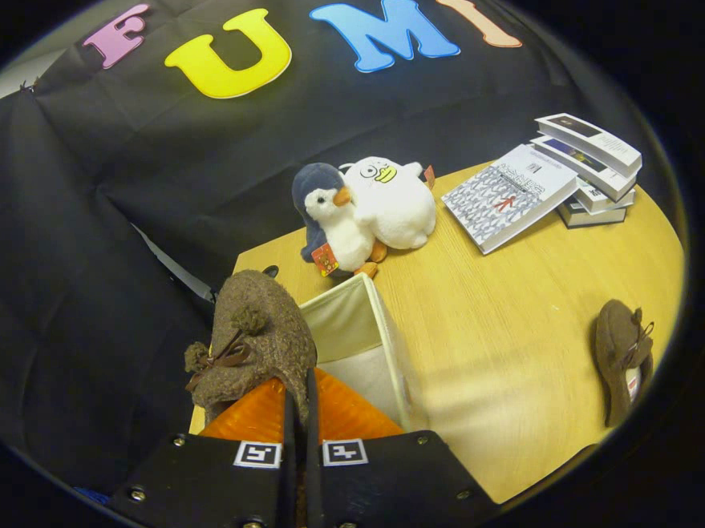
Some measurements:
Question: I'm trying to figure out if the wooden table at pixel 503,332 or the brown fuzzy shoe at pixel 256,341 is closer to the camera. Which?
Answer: That would be the brown fuzzy shoe.

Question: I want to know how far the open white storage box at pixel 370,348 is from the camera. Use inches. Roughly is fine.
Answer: About 13 in from the camera.

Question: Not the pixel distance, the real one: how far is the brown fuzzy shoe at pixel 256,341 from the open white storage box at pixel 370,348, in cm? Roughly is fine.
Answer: I'd say 24 cm.

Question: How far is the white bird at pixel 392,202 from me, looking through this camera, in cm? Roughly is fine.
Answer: That's 42 cm.

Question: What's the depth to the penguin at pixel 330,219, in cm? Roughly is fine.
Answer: Around 42 cm.

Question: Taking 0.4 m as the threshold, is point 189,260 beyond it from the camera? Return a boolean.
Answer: true

